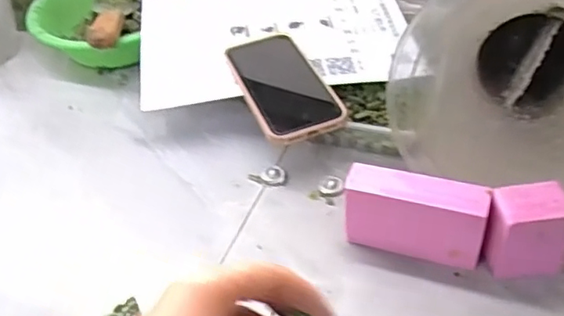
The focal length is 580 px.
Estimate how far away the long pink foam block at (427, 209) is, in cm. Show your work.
Edge pixels: (345, 202), (485, 230)
True span across the view ≈ 11.6 cm
Apparent span = √((485 - 345)² + (230 - 202)²) = 143 px
Distance = focal length · true span / apparent span = 580 · 11.6 / 143 = 47.0 cm
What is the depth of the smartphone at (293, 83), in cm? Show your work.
Edge pixels: (259, 38), (313, 136)
True span across the view ≈ 11.0 cm
Apparent span = √((313 - 259)² + (136 - 38)²) = 112 px
Distance = focal length · true span / apparent span = 580 · 11.0 / 112 = 57.0 cm
